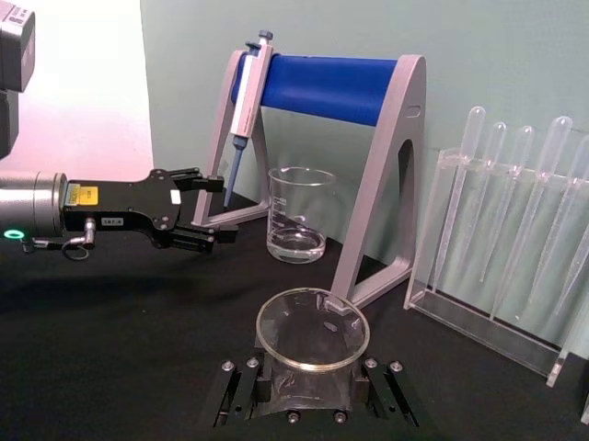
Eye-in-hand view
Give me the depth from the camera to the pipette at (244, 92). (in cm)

47.0

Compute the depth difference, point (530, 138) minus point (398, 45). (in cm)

-13.0

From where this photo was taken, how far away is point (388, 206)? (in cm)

50.5

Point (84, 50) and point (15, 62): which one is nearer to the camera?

point (15, 62)

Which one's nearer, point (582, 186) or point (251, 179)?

point (582, 186)

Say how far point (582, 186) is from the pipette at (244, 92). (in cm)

37.5

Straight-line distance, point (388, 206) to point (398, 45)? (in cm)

20.6

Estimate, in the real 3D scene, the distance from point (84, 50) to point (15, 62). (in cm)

77.8

